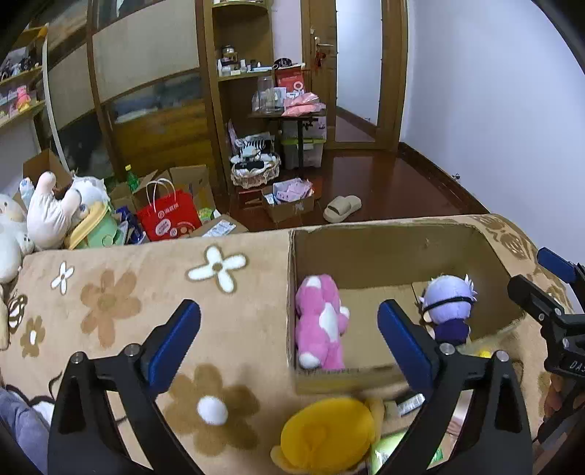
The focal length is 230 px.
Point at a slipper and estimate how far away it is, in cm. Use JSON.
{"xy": [342, 208], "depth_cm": 106.0}
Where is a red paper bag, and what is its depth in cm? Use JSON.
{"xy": [168, 216], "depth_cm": 78.1}
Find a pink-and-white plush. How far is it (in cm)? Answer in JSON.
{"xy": [322, 322], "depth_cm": 20.6}
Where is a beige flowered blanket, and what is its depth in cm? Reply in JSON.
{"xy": [128, 300], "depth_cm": 28.6}
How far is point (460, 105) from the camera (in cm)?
99.8
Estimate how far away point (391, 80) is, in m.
1.410
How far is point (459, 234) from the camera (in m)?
0.227
